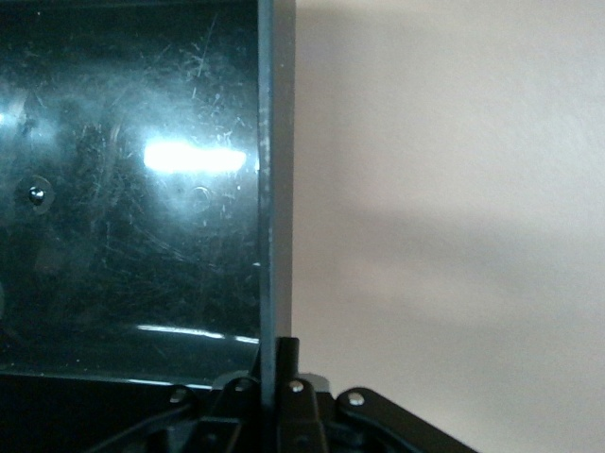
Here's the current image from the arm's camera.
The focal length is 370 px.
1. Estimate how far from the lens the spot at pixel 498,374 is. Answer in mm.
approx. 248 millimeters
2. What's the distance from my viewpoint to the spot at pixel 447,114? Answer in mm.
approx. 212 millimeters
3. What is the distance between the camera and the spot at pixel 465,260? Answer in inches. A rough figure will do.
approx. 9 inches
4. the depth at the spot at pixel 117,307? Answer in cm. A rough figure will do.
approx. 21 centimeters
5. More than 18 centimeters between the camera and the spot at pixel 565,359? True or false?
true
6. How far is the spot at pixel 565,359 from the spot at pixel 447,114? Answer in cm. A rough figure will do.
approx. 18 centimeters
